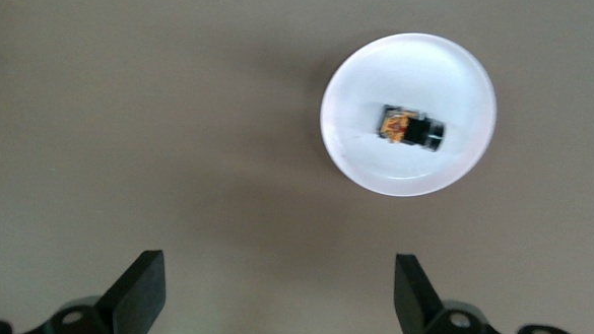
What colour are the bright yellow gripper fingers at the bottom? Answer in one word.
Black
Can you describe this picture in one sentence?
A white plate holding a small black and orange object sits on a plain greyish-brown surface, with two dark gripper fingers at the bottom of the view.
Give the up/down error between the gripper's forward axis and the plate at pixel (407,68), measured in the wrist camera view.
Up 0.085 m.
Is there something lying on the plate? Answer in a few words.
Yes, a small object.
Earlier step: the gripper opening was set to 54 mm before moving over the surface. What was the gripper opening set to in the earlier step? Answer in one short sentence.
The gripper opening was set to 54 mm.
